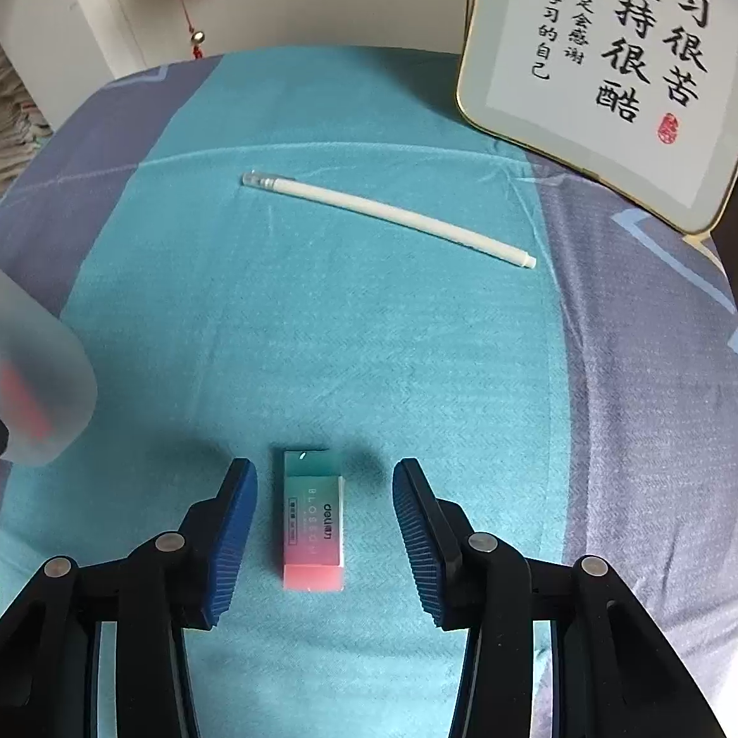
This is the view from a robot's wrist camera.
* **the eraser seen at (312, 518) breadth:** 2 cm
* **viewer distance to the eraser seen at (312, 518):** 12 cm
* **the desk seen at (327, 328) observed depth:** 16 cm
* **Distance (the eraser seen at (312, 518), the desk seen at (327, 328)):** 8 cm
